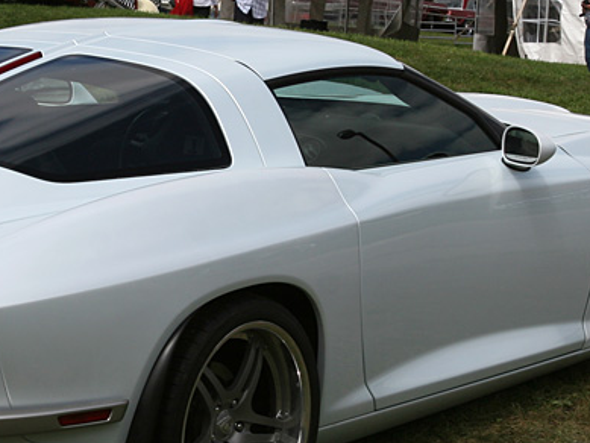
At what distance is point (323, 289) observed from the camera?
4.07 meters

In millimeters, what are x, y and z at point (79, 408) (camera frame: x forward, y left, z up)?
(3435, 505, -441)

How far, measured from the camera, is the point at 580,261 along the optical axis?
516cm

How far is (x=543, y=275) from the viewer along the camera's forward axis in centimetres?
499

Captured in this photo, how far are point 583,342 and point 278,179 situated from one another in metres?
1.62

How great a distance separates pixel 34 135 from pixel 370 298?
1069 millimetres

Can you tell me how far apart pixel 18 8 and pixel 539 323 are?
12.0m

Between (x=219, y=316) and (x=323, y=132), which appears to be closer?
(x=219, y=316)

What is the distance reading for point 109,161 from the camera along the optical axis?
3.89m

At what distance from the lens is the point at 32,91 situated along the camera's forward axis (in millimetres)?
4182

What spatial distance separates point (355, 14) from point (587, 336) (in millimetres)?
26939

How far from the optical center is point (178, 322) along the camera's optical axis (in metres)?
3.63

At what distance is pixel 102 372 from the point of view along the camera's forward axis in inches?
137

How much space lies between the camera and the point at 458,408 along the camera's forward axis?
17.3 ft

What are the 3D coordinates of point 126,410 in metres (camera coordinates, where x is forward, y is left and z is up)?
(3.54, 0.41, -0.46)

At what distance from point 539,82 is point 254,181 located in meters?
12.2

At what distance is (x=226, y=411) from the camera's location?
12.9 ft

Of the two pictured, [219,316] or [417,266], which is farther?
[417,266]

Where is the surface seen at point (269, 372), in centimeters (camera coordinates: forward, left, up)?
(408, 7, -42)

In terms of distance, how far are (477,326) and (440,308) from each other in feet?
0.75
